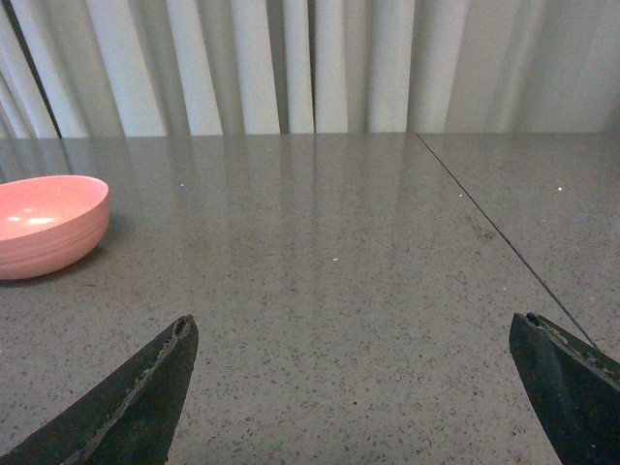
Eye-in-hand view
In the real scene, the bowl at column 47, row 237 and the spot at column 46, row 92 are separated by 21.5 inches, point to point.
The estimated depth of the spot at column 451, row 37 from the camera is 25.0 inches.
The range from the camera to the spot at column 148, row 319 is 11.5 inches.
The depth of the spot at column 209, row 49 is 26.1 inches.
The bowl at column 47, row 237 lies at roughly 11.8 inches from the camera.
The Euclidean distance from the spot at column 148, row 319 to the spot at column 478, row 222 measures 13.2 inches.
From the lens, the spot at column 478, row 222 is about 16.2 inches away.
The z-distance from the camera to the spot at column 213, row 201 is 18.5 inches.
